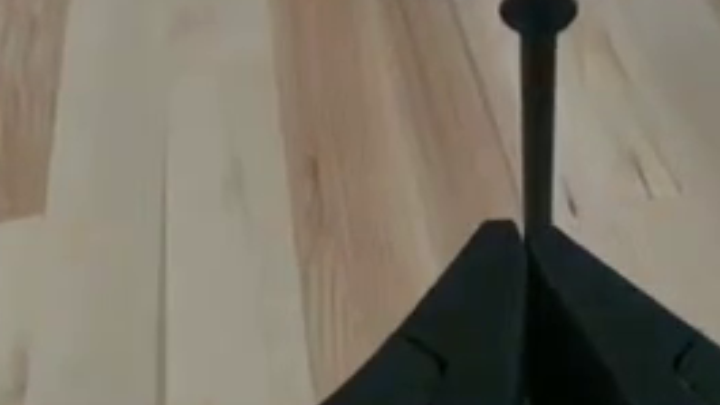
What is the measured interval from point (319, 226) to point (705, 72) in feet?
0.500

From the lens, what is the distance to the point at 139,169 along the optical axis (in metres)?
0.328

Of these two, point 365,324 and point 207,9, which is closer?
point 365,324

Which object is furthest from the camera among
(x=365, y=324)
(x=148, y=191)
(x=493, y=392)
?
(x=148, y=191)

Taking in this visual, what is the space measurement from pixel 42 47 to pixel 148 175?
0.304 ft

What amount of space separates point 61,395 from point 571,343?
235 millimetres

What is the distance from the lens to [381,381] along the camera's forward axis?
0.219ft

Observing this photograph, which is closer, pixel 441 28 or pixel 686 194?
pixel 686 194

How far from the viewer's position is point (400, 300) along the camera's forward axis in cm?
28.1

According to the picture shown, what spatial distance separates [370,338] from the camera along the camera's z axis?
275 millimetres

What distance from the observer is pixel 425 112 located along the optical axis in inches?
12.76

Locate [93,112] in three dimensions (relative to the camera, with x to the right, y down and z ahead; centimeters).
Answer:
(-10.2, -3.5, 34.8)

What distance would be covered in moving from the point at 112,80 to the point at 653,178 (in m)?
0.211

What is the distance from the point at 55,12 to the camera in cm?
38.7

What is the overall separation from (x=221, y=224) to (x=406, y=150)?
69mm

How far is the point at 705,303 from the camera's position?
264mm

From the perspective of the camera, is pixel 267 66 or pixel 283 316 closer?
pixel 283 316

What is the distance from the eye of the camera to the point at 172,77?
35.4 centimetres

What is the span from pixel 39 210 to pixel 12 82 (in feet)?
0.229

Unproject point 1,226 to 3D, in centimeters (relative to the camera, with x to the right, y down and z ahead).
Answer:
(-12.4, 0.8, 32.1)

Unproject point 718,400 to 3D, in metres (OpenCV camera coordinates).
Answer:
(0.025, 0.014, 0.062)

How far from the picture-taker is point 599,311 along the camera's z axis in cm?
7.7

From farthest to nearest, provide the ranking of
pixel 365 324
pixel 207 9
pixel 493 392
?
pixel 207 9 > pixel 365 324 > pixel 493 392
